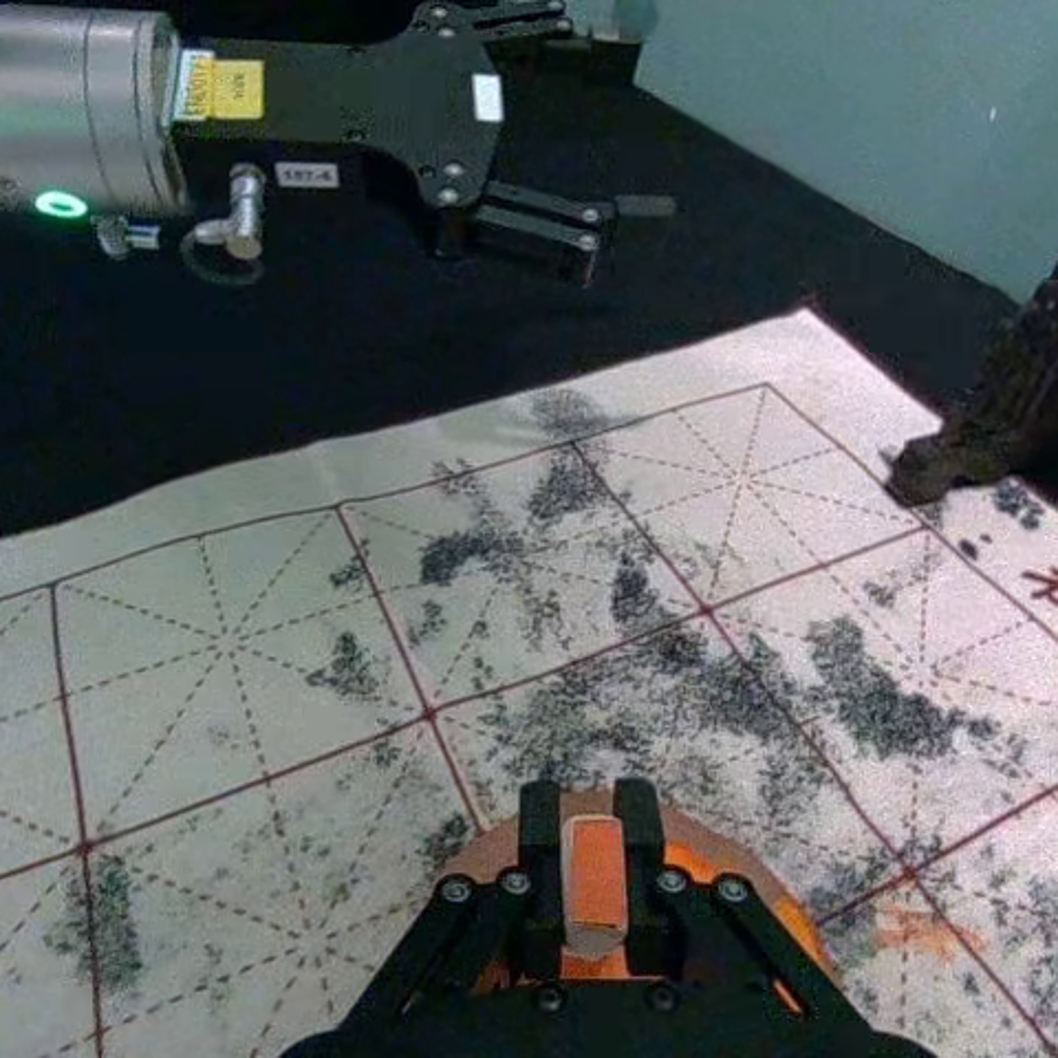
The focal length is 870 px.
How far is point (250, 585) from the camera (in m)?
0.294
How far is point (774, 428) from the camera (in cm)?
36.2
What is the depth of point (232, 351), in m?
0.394
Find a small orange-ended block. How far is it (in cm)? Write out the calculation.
Pixel: (591, 838)
Endpoints: (590, 815), (599, 958)
Apparent size = √((599 - 590)² + (958 - 815)²) = 143 px
Physical size ≈ 2.3 cm
Depth = focal length × physical size / apparent size = 870 × 2.3 / 143 = 14.0 cm
